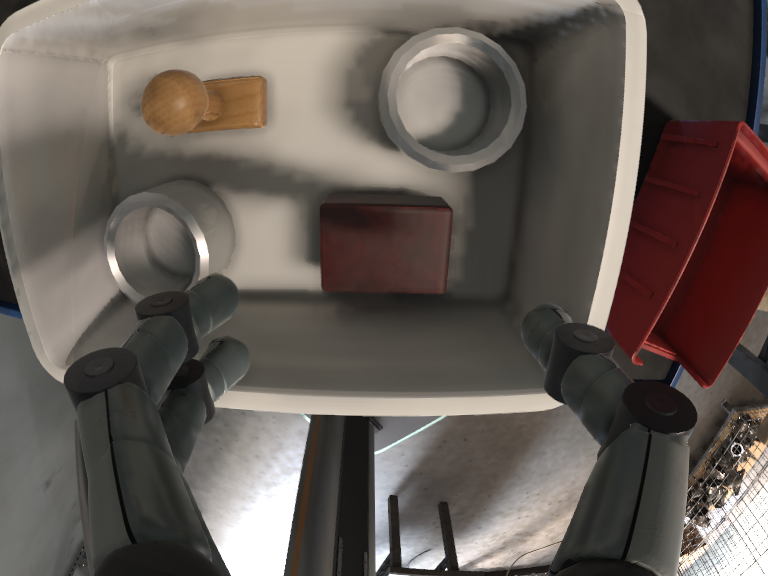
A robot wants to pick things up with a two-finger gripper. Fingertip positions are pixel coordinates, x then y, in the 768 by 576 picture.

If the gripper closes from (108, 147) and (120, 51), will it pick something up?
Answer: No

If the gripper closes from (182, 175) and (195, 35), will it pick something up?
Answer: Yes

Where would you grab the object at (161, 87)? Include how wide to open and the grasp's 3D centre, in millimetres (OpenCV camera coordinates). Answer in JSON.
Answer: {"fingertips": [[181, 156], [199, 53]], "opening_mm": 53, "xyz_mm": [-95, -90, 164]}

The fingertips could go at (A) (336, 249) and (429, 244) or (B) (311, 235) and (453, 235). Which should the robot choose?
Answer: B

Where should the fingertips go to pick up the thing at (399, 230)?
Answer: [[309, 228], [455, 243]]

